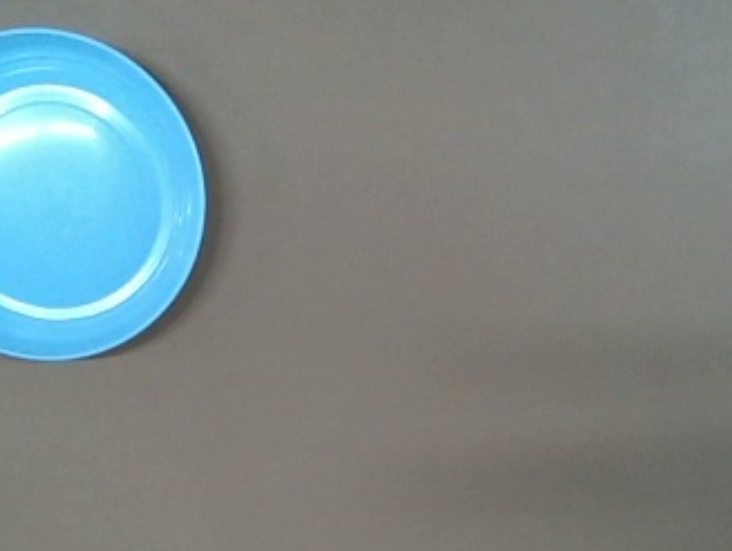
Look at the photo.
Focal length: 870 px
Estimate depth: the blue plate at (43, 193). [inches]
20.9
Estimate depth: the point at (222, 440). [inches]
22.0
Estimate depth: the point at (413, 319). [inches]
22.0
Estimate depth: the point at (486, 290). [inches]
22.1
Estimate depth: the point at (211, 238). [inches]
21.5
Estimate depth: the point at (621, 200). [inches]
22.1
